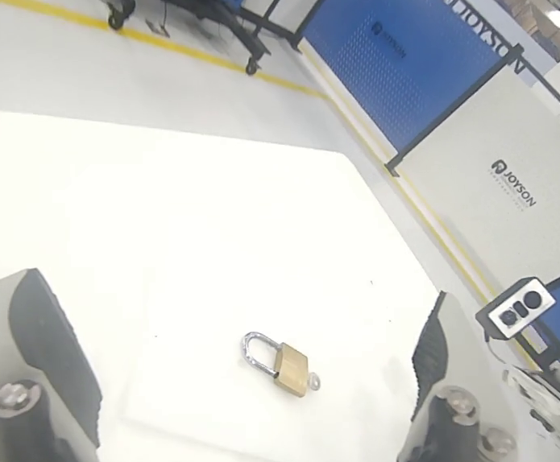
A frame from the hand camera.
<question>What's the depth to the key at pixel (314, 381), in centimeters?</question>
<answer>Looks like 37.9 centimeters.</answer>
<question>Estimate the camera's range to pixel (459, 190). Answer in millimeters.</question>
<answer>Maybe 3031 millimeters.</answer>
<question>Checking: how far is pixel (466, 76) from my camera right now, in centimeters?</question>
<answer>About 291.8 centimeters.</answer>
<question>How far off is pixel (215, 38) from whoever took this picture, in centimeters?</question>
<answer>Depth: 271.2 centimeters.</answer>
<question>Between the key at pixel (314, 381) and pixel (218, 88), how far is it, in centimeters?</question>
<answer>Close to 216.4 centimeters.</answer>
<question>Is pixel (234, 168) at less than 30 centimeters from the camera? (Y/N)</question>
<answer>N</answer>
